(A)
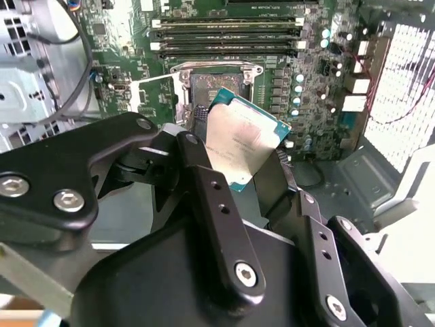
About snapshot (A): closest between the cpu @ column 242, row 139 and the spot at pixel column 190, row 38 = cpu @ column 242, row 139
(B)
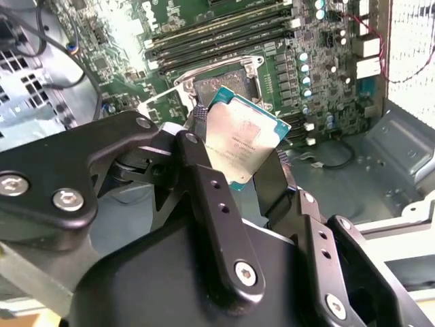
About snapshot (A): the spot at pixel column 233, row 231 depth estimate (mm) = 72
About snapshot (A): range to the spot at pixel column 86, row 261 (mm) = 61
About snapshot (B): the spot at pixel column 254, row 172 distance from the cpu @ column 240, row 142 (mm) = 23
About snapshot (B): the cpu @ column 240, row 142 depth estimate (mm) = 148
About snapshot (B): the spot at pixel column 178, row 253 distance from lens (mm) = 66
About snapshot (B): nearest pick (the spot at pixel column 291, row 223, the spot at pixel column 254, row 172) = spot at pixel column 291, row 223
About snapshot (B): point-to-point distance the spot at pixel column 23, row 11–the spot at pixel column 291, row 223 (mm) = 321
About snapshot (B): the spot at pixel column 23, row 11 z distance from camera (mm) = 264
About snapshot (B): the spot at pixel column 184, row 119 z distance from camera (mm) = 329
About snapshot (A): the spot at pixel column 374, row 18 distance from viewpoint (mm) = 259
